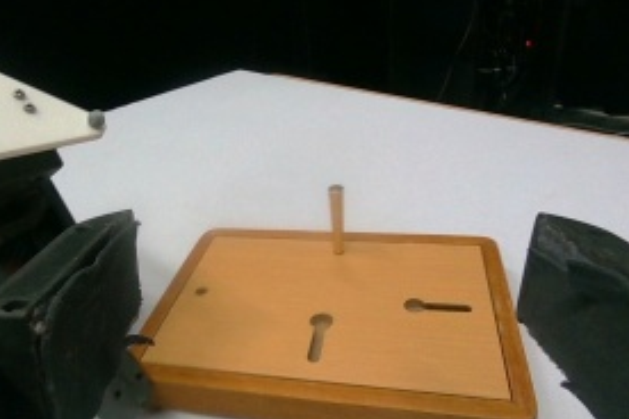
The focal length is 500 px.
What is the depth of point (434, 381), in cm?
19.5
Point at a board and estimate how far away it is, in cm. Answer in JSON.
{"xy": [345, 399], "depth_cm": 19.2}
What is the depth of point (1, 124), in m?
0.17
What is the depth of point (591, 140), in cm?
42.0
